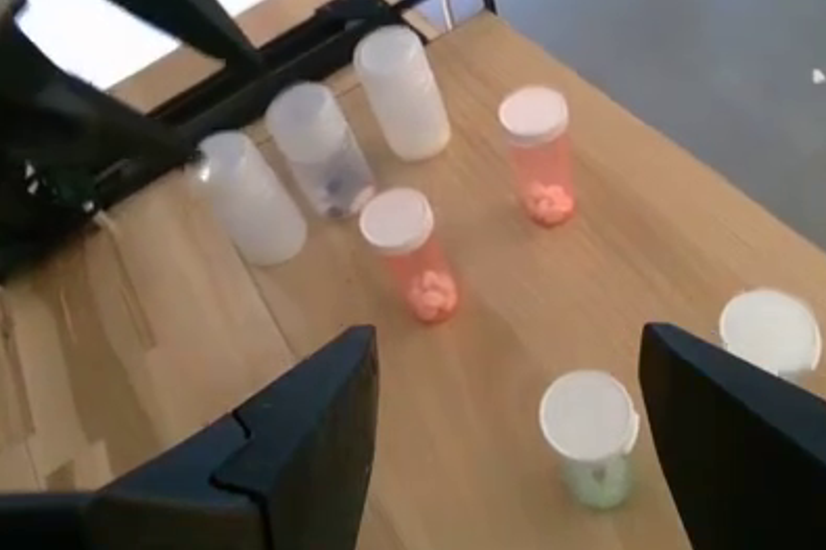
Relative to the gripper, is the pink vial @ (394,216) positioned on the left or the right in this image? Left.
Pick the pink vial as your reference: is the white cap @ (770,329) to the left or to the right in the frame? Right.
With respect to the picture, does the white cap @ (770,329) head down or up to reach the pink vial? Up.
